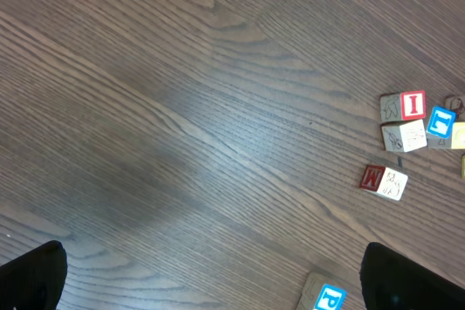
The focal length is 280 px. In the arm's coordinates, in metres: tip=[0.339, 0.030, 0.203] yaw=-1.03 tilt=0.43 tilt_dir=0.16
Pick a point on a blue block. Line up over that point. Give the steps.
Blue block: at (441, 119)
Where the gripper would land: (176, 177)
Offset right in the image: about 0.290 m
Offset up in the image: about 0.066 m
Image right, in the arm's axes = (cos(yaw), sin(yaw)) = (cos(-1.03), sin(-1.03)) = (0.515, -0.857)
Image up, in the arm's axes = (-sin(yaw), cos(yaw)) = (0.857, 0.515)
Move = offset right * image right + offset up * image up = 0.290 * (0.515, -0.857) + 0.066 * (0.857, 0.515) = (0.206, -0.215) m
New position = tip + move = (0.339, 0.030) + (0.206, -0.215) = (0.545, -0.185) m
Distance to move = sqrt(0.206^2 + (-0.215)^2) = 0.298 m
Lined up already (within 0.02 m)? 0.298 >= 0.02, so no
